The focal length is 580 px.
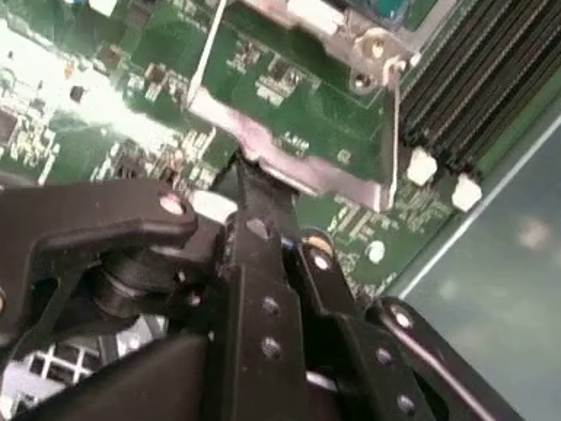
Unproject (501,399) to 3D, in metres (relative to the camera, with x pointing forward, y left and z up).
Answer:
(0.109, -0.040, -0.035)

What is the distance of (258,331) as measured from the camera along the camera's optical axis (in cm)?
8.5

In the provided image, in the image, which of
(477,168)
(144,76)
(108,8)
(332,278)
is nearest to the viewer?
(332,278)

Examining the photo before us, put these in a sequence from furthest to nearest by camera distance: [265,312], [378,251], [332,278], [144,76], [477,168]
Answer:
[378,251]
[477,168]
[144,76]
[332,278]
[265,312]

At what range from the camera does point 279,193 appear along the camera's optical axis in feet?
0.500

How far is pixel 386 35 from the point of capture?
0.615ft

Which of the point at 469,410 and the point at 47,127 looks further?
the point at 47,127

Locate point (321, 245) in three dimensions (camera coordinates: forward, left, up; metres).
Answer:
(0.138, -0.009, -0.008)

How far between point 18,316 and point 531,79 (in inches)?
7.42

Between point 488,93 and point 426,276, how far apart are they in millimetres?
72

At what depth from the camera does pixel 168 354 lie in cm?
8.0

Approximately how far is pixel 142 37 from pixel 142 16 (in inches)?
0.82

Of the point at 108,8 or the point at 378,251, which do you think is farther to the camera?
the point at 378,251

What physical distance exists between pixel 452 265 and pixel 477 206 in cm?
2.4

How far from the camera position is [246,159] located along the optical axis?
16.0 centimetres

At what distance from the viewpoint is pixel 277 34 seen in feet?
0.616

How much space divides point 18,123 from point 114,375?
14.5 centimetres

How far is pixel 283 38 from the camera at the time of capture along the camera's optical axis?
189 millimetres

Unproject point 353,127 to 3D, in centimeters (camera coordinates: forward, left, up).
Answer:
(20.7, -2.5, 2.9)

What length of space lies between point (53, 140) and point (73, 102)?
0.64 inches

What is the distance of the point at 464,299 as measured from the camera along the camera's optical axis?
209 millimetres

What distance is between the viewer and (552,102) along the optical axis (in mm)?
212

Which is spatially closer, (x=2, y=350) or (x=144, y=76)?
(x=2, y=350)
